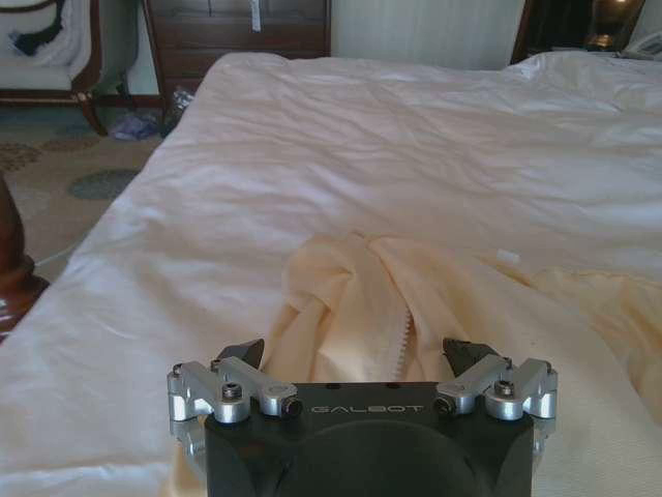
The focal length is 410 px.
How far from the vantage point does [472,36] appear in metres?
3.255

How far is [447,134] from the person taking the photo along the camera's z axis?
29.85 inches

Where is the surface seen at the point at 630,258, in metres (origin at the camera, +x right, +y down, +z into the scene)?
(0.317, 0.004, 0.432)

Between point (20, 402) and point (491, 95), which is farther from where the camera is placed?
point (491, 95)

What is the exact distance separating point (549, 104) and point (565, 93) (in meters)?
0.159

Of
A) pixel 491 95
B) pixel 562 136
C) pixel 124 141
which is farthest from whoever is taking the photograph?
pixel 124 141

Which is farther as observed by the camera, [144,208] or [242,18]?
[242,18]

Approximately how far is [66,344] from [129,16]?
119.51 inches

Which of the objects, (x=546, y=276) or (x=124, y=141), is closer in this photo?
(x=546, y=276)

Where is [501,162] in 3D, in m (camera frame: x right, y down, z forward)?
(0.265, -0.145, 0.642)

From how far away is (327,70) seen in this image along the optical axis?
124.7cm

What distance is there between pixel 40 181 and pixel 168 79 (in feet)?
3.729

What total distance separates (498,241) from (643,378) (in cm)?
21.3

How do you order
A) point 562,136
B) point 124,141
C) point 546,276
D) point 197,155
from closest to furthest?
1. point 546,276
2. point 197,155
3. point 562,136
4. point 124,141

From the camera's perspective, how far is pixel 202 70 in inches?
106.39

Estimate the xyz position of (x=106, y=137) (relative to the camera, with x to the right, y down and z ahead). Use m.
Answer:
(-1.427, -0.734, 2.542)

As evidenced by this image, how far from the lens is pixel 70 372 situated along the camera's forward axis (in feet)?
0.867

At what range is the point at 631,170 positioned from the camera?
2.057 ft

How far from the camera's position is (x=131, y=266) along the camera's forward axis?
0.363 metres

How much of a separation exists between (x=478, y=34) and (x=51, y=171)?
10.374 ft

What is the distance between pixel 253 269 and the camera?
376 millimetres

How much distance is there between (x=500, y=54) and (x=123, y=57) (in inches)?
113.15

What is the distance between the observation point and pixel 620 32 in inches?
82.55
